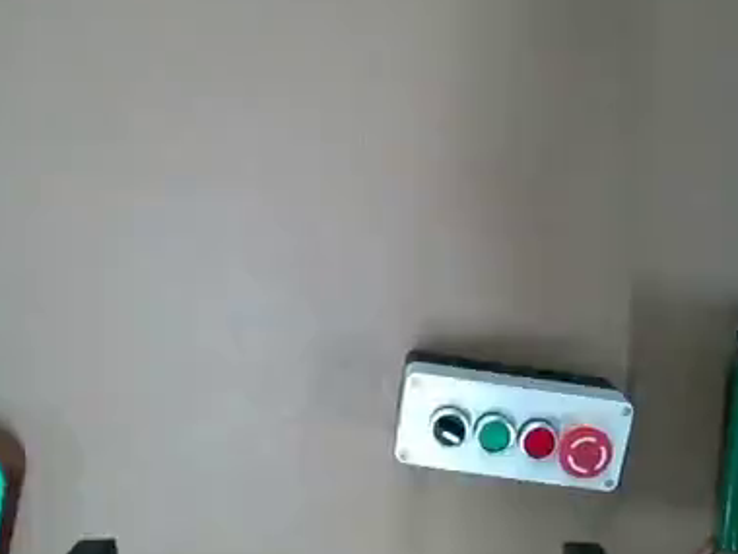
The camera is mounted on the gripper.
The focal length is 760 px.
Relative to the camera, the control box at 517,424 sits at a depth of 55cm.
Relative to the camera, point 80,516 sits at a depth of 64cm.
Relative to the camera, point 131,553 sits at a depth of 65cm.
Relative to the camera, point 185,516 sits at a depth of 64cm.
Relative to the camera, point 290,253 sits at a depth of 60cm.
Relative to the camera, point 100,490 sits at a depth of 64cm.
